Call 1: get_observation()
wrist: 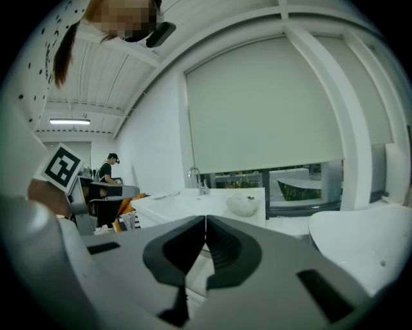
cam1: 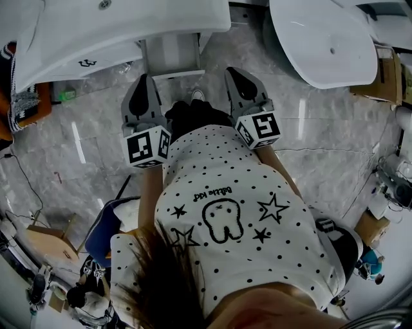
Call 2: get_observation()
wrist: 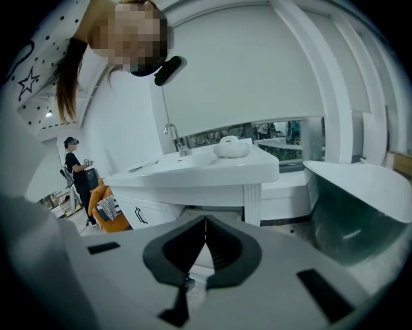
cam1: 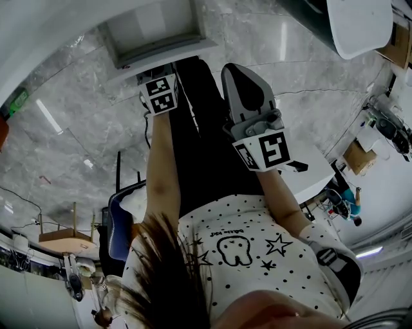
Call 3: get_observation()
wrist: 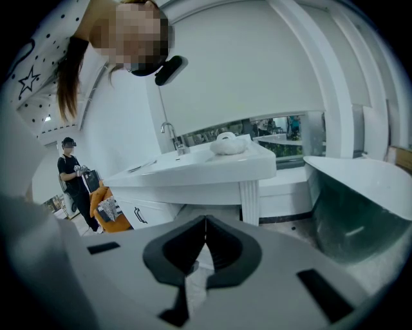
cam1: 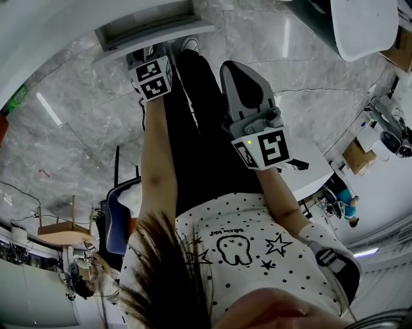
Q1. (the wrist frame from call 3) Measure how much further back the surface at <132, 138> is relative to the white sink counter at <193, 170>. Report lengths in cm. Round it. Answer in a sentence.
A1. Relative to the white sink counter at <193, 170>, the surface at <132, 138> is further back by 70 cm.

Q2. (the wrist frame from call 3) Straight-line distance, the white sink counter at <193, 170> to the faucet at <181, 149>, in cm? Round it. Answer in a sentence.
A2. The Euclidean distance from the white sink counter at <193, 170> to the faucet at <181, 149> measures 54 cm.

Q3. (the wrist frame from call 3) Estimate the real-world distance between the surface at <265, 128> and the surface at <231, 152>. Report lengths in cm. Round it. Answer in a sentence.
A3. The Euclidean distance from the surface at <265, 128> to the surface at <231, 152> measures 121 cm.

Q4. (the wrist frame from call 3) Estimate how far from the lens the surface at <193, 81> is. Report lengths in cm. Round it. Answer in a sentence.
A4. The image puts the surface at <193, 81> at a depth of 71 cm.

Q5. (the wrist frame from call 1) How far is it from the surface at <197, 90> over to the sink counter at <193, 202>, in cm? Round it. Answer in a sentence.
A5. Measured in 3D, the distance from the surface at <197, 90> to the sink counter at <193, 202> is 131 cm.

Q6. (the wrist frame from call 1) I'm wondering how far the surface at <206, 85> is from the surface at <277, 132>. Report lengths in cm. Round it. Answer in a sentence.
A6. A string stretched from the surface at <277, 132> to the surface at <206, 85> would measure 99 cm.

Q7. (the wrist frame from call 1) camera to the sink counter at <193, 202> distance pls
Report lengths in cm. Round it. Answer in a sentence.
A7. From where the picture was taken, the sink counter at <193, 202> is about 75 cm away.

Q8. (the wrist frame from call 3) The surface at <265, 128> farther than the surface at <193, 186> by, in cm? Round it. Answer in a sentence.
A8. Relative to the surface at <193, 186>, the surface at <265, 128> is further back by 93 cm.

